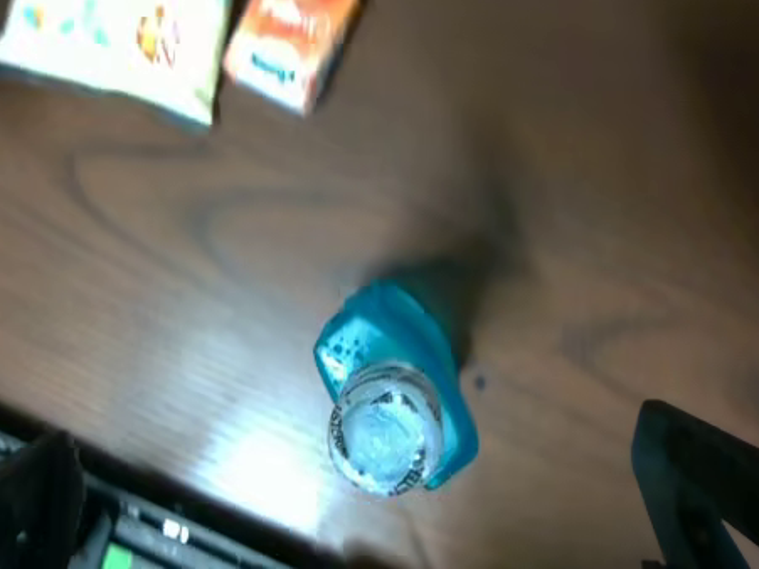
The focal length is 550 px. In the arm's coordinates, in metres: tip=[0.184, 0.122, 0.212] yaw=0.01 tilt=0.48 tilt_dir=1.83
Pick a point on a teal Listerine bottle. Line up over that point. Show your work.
Teal Listerine bottle: at (401, 423)
Spot straight below the gripper: (363, 398)
Offset right in the image: about 0.010 m
Offset up in the image: about -0.007 m
Image right, in the arm's axes = (cos(yaw), sin(yaw)) = (cos(0.01), sin(0.01)) = (1.000, 0.010)
Image up, in the arm's axes = (-sin(yaw), cos(yaw)) = (-0.010, 1.000)
Move = offset right * image right + offset up * image up = 0.010 * (1.000, 0.010) + (-0.007) * (-0.010, 1.000) = (0.010, -0.007) m
New position = tip + move = (0.184, 0.122) + (0.010, -0.007) = (0.194, 0.115) m
Length of the move = sqrt(0.010^2 + (-0.007)^2) = 0.012 m
Lined up before moving (within 0.02 m)? 0.012 < 0.02, so yes
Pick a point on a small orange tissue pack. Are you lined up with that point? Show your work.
Small orange tissue pack: at (303, 2)
Spot straight below the gripper: (363, 398)
Offset right in the image: about -0.044 m
Offset up in the image: about 0.180 m
Image right, in the arm's axes = (cos(yaw), sin(yaw)) = (cos(0.01), sin(0.01)) = (1.000, 0.010)
Image up, in the arm's axes = (-sin(yaw), cos(yaw)) = (-0.010, 1.000)
Move = offset right * image right + offset up * image up = -0.044 * (1.000, 0.010) + 0.180 * (-0.010, 1.000) = (-0.046, 0.180) m
New position = tip + move = (0.184, 0.122) + (-0.046, 0.180) = (0.138, 0.302) m
Length of the move = sqrt((-0.046)^2 + 0.180^2) = 0.186 m
Lined up (within 0.02 m)? 0.186 >= 0.02, so no
